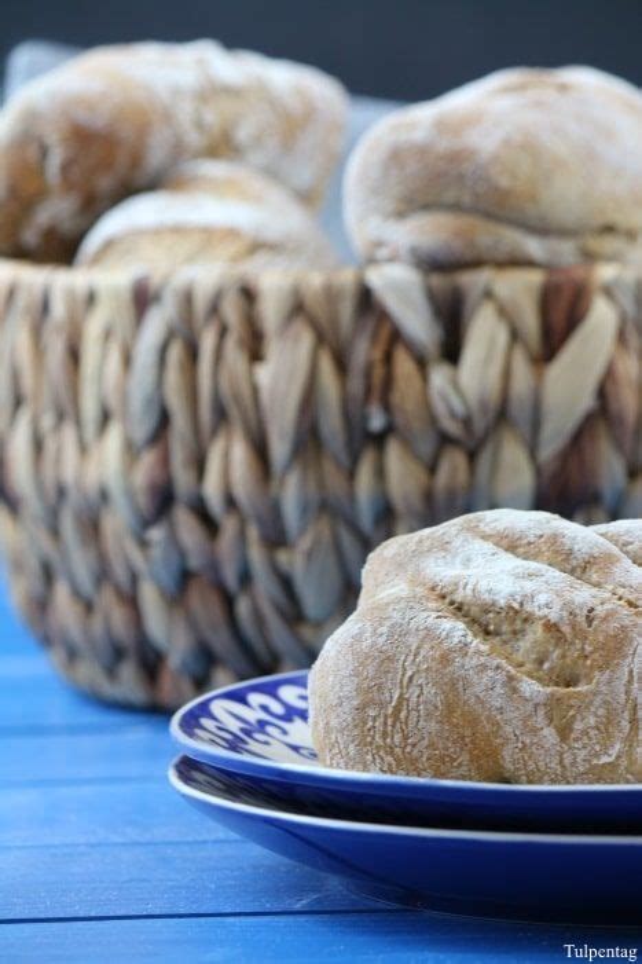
What's the range from the camera to the bread roll at (208, 224)? (Unit: mm)
Answer: 890 millimetres
